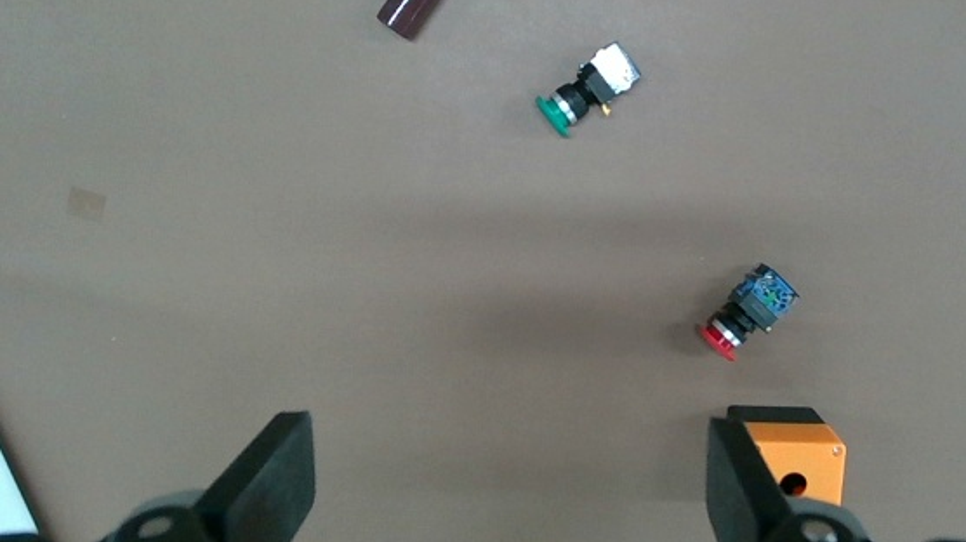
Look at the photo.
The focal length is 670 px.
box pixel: [789, 449]
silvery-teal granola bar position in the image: can't see any silvery-teal granola bar
